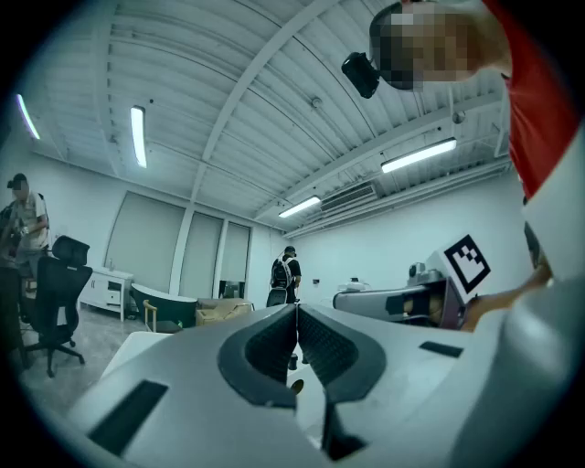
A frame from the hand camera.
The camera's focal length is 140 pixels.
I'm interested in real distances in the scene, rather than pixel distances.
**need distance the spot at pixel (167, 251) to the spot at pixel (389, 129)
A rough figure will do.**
4.7m

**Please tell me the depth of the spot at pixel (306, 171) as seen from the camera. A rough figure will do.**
2.4m

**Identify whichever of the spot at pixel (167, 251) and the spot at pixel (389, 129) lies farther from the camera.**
the spot at pixel (167, 251)

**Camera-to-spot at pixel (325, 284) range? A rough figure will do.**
3.5m

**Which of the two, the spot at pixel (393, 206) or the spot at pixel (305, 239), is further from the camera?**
the spot at pixel (305, 239)

